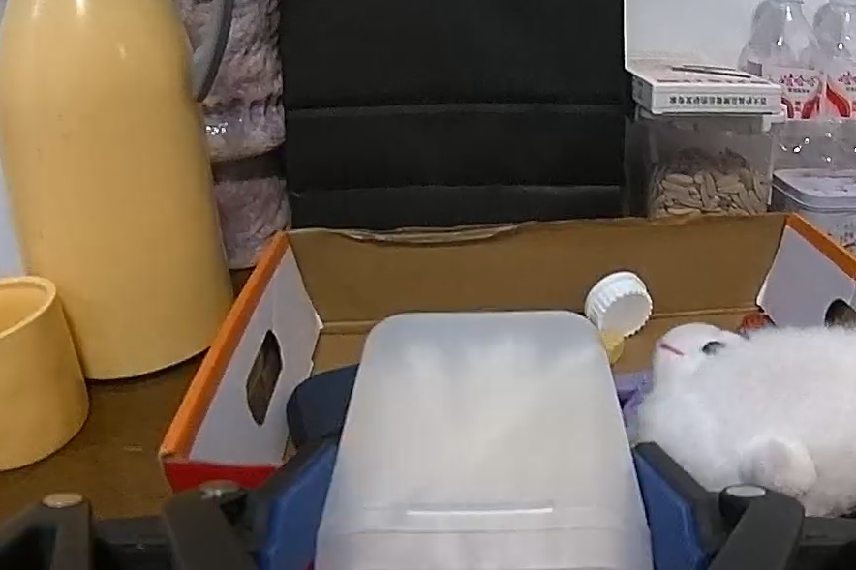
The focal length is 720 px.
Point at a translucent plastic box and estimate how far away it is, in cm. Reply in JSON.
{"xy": [483, 460], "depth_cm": 12.9}
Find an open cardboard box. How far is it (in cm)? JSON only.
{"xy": [541, 256], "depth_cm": 43.9}
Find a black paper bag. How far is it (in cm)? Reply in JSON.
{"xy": [454, 24], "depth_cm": 49.3}
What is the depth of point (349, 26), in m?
0.493
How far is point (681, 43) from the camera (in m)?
0.600
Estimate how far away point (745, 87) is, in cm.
45.6
